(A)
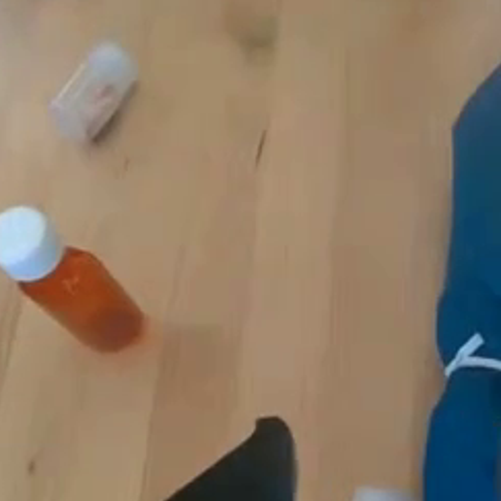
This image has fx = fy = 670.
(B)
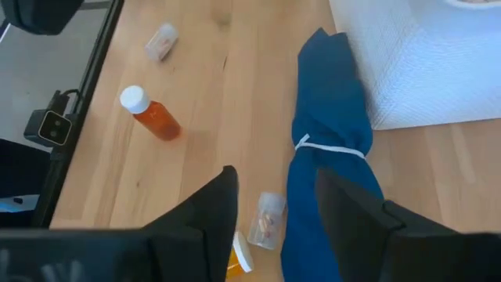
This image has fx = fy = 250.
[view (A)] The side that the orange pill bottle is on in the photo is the left.
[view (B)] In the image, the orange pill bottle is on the left.
